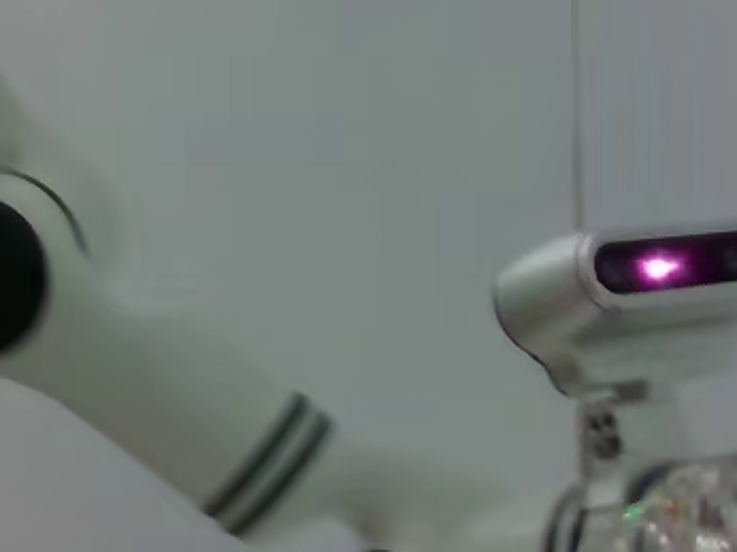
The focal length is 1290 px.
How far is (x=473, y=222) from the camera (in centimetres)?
74.7

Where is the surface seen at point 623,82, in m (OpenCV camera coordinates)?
(0.144, -0.110, 0.744)

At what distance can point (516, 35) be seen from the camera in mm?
746

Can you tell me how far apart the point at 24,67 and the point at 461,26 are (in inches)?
10.05

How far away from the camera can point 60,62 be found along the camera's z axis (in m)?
0.75

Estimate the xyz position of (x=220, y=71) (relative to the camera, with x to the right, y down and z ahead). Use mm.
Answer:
(-86, -119, 751)

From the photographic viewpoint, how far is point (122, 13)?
753mm

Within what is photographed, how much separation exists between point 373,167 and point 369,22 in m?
0.08

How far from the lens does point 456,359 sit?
74.9 cm

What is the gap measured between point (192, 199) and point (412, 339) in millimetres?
152

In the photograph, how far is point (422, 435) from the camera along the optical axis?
0.75 m

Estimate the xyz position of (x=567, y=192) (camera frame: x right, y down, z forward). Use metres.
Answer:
(0.114, -0.048, 0.746)

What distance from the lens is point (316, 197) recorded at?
74.9cm

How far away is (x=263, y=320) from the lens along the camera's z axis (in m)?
0.75

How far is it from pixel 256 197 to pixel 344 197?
51 millimetres

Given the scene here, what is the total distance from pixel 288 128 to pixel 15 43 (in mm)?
168

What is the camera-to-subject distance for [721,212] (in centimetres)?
74.4
